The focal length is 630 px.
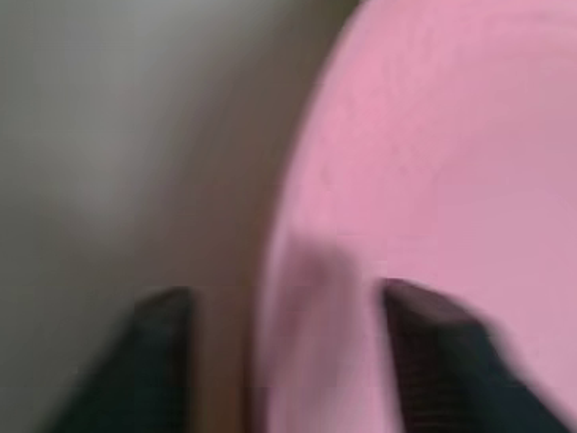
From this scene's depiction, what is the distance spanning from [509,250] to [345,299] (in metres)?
0.056

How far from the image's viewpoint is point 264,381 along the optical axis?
8.5cm

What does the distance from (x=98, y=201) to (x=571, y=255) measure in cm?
11.5

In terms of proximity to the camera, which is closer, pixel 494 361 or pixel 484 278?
pixel 494 361

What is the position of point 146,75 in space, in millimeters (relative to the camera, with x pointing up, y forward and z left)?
(27, 120, 28)

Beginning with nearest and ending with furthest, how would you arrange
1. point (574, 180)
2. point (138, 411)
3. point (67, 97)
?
1. point (138, 411)
2. point (67, 97)
3. point (574, 180)

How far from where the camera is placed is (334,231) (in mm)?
111

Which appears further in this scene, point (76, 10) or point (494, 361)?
point (76, 10)

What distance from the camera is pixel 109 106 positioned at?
0.114 m

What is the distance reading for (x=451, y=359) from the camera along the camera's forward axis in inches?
3.00

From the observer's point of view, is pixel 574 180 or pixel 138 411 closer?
pixel 138 411

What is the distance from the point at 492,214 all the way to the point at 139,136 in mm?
81

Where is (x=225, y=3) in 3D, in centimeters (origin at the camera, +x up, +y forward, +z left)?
(4.6, 13.7, 1.4)

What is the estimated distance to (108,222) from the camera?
107 mm

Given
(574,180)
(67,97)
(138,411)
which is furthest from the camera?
(574,180)

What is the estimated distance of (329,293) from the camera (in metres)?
0.107

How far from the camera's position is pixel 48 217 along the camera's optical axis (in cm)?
10.2

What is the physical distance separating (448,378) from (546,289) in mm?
86

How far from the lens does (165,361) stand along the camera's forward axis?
71 millimetres

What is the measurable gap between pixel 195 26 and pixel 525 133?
8.2cm

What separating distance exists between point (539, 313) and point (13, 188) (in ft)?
0.387

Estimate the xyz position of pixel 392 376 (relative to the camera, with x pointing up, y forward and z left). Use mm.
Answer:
(-23, 90, -15)

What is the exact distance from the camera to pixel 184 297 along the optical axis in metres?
0.084
